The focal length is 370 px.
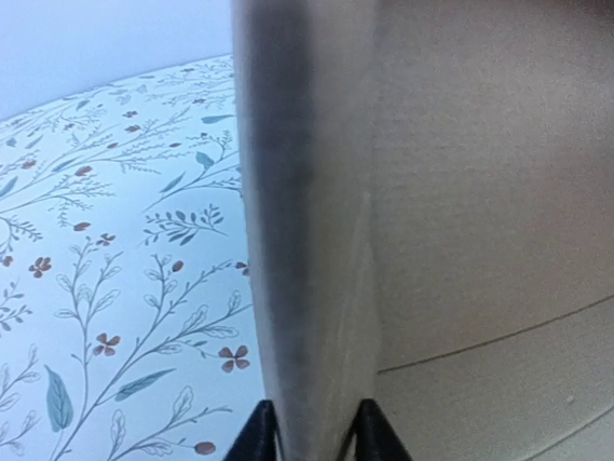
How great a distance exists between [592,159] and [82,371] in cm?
23.0

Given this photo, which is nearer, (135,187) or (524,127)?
(524,127)

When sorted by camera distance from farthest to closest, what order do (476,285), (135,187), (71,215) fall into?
1. (135,187)
2. (71,215)
3. (476,285)

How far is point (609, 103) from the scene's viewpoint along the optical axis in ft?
0.324

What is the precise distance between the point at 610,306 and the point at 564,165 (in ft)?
0.381

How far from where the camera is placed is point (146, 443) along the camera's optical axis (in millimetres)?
118

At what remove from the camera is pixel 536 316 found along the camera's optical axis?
14.1 cm

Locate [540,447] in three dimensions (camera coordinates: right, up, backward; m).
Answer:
(0.093, -0.087, -0.109)

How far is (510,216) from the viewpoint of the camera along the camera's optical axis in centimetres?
11.0

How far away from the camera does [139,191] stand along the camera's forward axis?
0.239 metres

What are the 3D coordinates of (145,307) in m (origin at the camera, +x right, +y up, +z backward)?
(-0.080, -0.038, -0.168)

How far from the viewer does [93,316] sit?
0.525 feet

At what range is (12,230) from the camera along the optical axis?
202 mm

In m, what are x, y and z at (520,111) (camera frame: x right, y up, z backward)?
(0.064, 0.036, -0.094)

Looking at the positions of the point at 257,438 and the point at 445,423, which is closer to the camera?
the point at 257,438

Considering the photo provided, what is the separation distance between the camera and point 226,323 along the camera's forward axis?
0.164 meters

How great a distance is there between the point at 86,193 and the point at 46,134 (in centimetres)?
15.5

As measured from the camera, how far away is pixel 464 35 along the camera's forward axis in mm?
80

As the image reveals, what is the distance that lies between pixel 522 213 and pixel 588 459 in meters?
0.112

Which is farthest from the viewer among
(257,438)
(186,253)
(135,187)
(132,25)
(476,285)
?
(132,25)

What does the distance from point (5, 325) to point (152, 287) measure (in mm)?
90

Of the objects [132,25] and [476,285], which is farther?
[132,25]

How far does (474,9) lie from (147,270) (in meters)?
0.187
